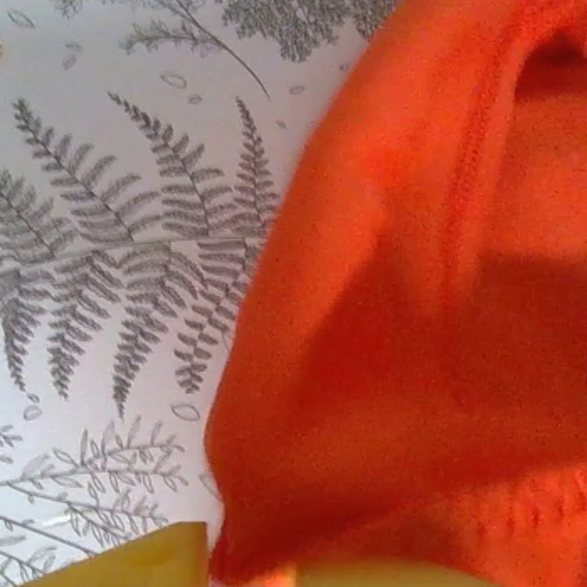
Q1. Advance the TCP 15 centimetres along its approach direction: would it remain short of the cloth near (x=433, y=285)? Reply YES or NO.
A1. NO

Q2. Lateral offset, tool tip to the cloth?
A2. Close to 5.9 centimetres right.

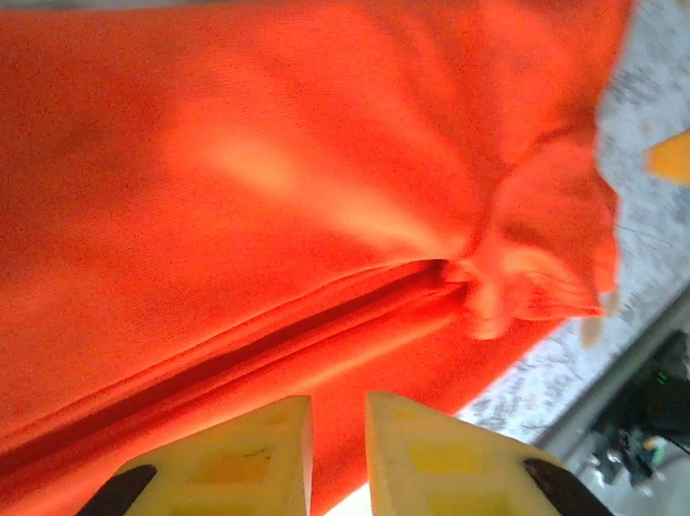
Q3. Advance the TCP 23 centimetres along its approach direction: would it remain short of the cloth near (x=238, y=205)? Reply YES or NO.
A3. NO

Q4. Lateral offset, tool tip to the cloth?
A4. Close to 3.8 centimetres left.

